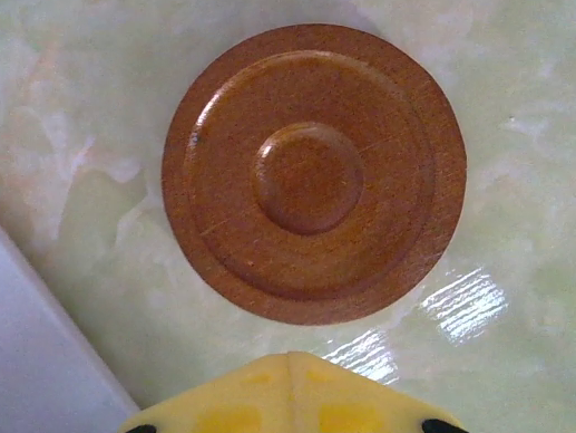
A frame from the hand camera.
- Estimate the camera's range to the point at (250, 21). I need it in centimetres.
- about 15.9 centimetres
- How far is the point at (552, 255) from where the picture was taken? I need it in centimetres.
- about 16.3 centimetres
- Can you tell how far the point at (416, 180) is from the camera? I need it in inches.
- about 6.0 inches
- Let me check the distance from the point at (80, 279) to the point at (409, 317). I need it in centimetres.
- about 13.7 centimetres
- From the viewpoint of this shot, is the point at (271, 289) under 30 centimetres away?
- yes
